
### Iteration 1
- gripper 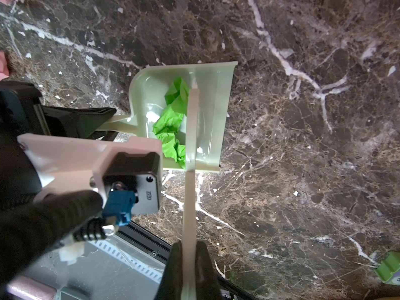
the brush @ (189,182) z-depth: 11.0 centimetres
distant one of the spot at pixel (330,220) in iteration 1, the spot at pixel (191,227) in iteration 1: The spot at pixel (330,220) in iteration 1
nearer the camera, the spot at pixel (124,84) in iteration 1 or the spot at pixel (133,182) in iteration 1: The spot at pixel (133,182) in iteration 1

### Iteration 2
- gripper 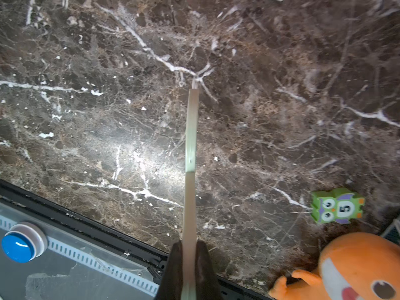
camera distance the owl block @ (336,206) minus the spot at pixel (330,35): 4.3 centimetres
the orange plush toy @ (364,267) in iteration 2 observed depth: 25.3 centimetres

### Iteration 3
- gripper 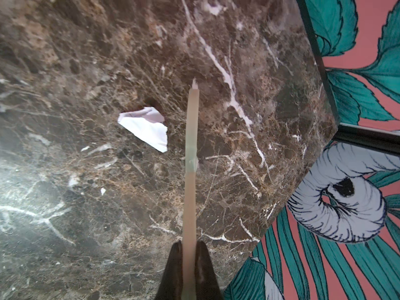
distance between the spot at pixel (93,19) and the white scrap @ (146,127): 9.4 centimetres

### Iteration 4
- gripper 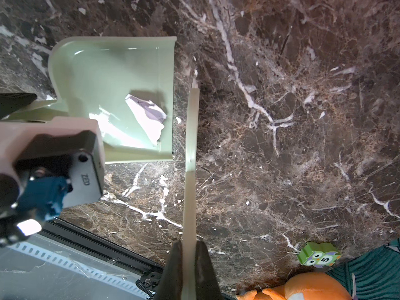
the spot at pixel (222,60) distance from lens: 18.7 centimetres
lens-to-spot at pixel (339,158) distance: 26.4 centimetres
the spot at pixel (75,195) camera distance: 8.2 centimetres
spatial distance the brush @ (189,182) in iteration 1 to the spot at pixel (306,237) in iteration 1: 27.4 centimetres
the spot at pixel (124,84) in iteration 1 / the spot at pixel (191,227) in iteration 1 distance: 19.7 centimetres
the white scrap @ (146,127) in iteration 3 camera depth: 17.7 centimetres
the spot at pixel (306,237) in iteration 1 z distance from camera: 28.4 centimetres
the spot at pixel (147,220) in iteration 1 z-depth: 30.8 centimetres
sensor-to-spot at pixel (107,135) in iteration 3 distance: 16.8 centimetres
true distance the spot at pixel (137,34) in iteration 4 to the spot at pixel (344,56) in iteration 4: 22.1 centimetres
